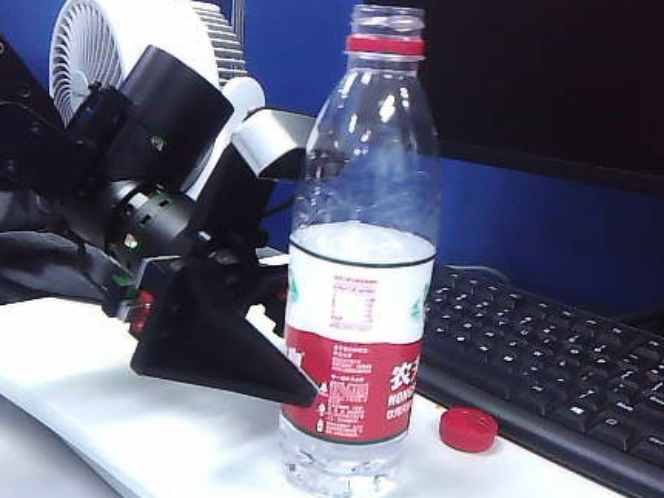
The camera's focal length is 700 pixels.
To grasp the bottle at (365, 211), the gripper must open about 63 millimetres.
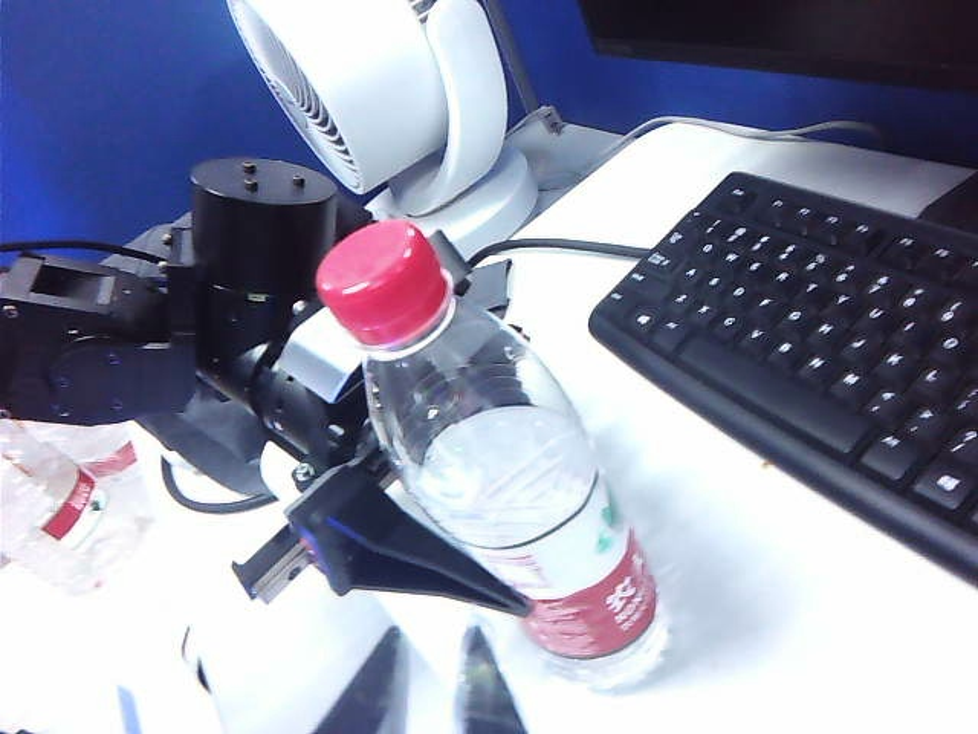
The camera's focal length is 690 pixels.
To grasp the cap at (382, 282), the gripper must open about 30 millimetres.
